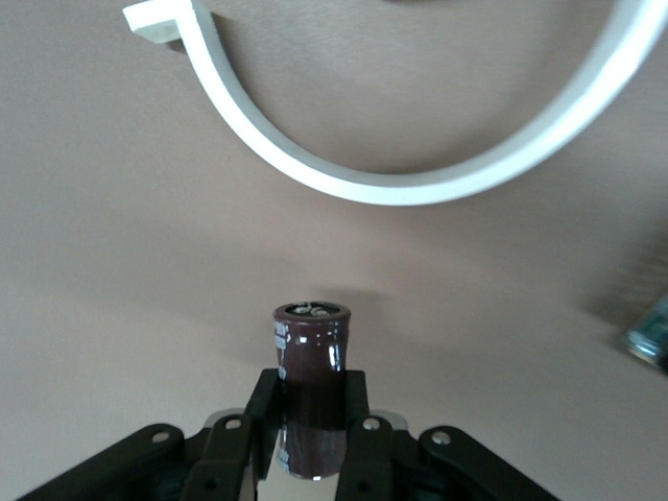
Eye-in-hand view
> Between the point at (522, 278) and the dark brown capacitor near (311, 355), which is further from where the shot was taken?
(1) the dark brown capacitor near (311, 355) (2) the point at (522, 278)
(2) the point at (522, 278)
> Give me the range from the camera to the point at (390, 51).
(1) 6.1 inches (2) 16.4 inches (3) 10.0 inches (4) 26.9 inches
(1) 6.1 inches
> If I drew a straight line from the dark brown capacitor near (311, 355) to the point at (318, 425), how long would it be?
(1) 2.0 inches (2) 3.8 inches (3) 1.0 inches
(3) 1.0 inches
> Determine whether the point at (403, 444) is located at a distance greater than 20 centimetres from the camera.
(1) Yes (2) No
(2) No
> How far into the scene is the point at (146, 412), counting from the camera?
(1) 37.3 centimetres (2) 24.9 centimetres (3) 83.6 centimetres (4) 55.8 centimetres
(2) 24.9 centimetres
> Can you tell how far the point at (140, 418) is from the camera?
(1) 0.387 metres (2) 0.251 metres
(2) 0.251 metres
